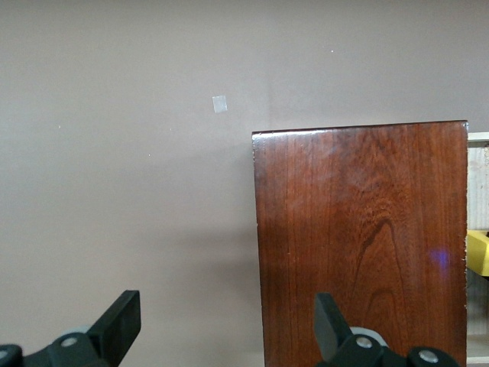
The yellow block at pixel x=477, y=241 is located 39.2 cm from the end effector's fingertips.
